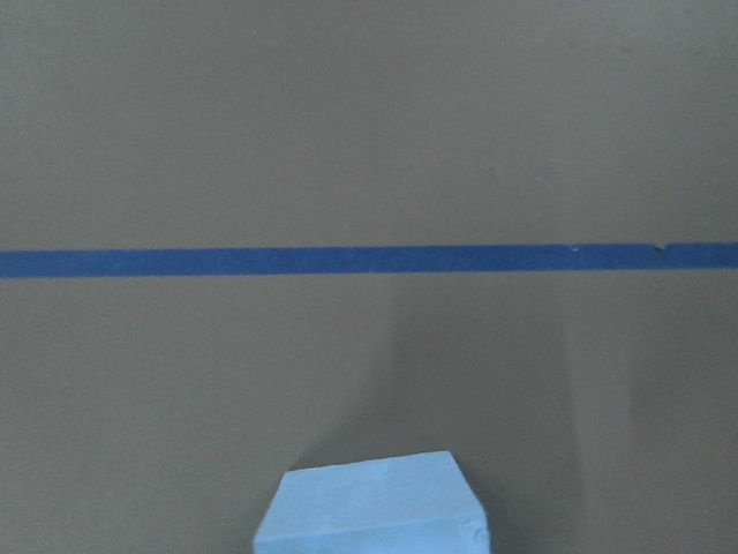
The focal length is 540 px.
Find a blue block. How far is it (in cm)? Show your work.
Position in the image: (406, 504)
Endpoints: (272, 502), (479, 502)
Size in the image = 479 - 272 = 207 px
Physical size ≈ 6.1 cm
Depth = focal length * physical size / size in the image = 540 * 6.1 / 207 = 15.9 cm
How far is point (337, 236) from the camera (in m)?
0.198
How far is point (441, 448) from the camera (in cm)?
19.6
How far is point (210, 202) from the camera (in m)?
0.198
